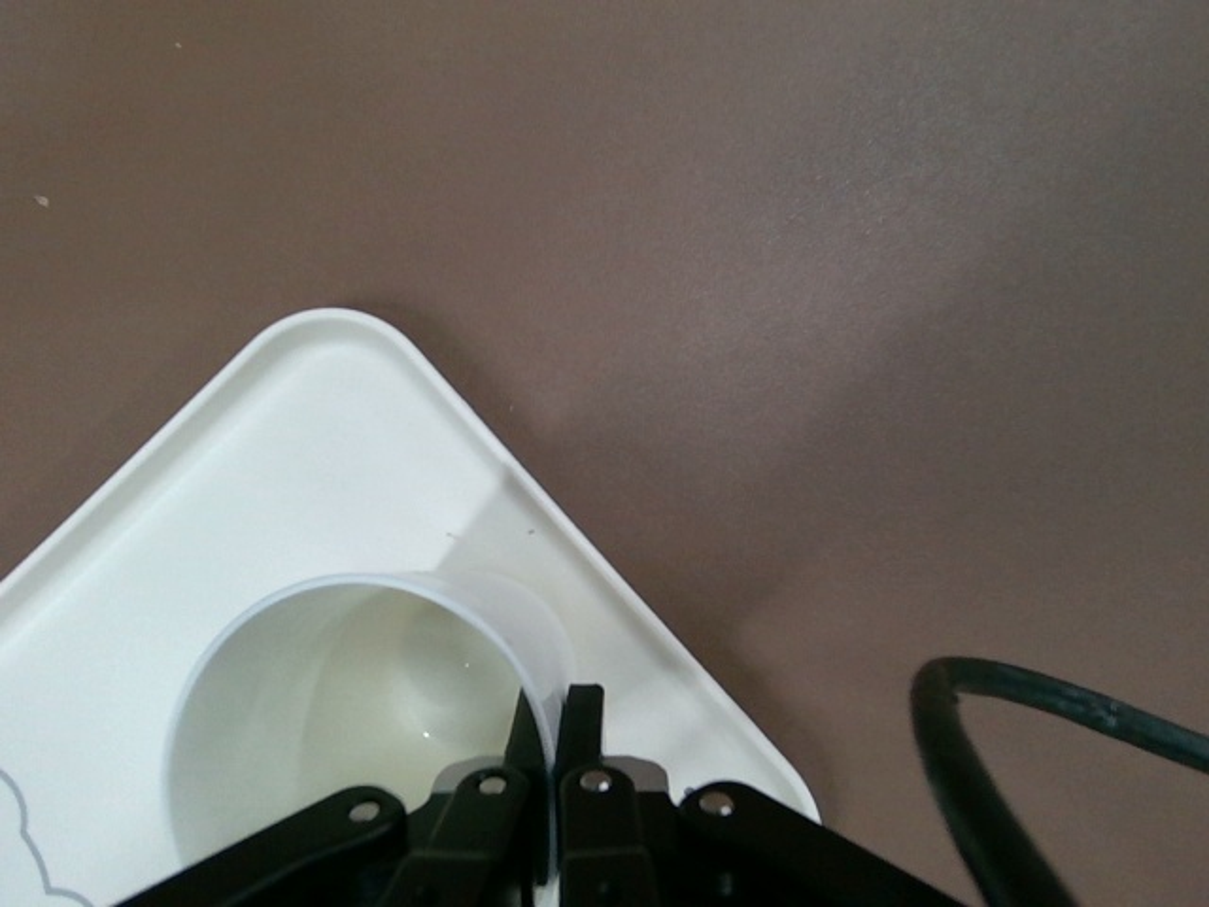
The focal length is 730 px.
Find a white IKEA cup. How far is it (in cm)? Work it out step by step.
Pixel: (354, 679)
Opposite edges: (172, 739), (569, 645)
Span in pixels = sqrt((569 - 172)**2 + (739 - 645)**2) = 408 px
True span ~ 9.9 cm
Depth = focal length * true span / span in pixels = 730 * 9.9 / 408 = 17.7 cm
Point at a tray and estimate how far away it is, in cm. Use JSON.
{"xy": [329, 454], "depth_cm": 21.4}
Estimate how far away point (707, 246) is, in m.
0.212
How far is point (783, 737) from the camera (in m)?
0.208
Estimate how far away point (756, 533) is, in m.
0.209
